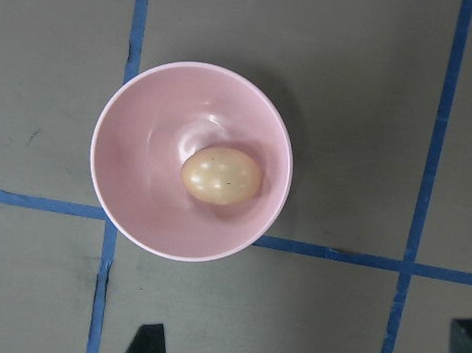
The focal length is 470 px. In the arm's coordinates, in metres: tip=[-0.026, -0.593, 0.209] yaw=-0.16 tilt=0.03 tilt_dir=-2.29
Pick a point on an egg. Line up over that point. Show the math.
Egg: pixel (222, 176)
Spot straight below the gripper: (287, 202)
Gap right in the picture ≈ -0.047 m
Gap up in the picture ≈ 0.028 m
Picture right, in the arm's axes = (cos(yaw), sin(yaw)) = (cos(-0.16), sin(-0.16)) = (0.987, -0.159)
Picture up, in the arm's axes = (-sin(yaw), cos(yaw)) = (0.159, 0.987)
Move = gap right × picture right + gap up × picture up = -0.047 × (0.987, -0.159) + 0.028 × (0.159, 0.987) = (-0.042, 0.035) m
Target = tip + move = (-0.026, -0.593) + (-0.042, 0.035) = (-0.068, -0.558) m
Length of the move = √((-0.042)² + 0.035²) = 0.055 m
Already lined up (within 0.02 m)? 0.055 ≥ 0.02, so no
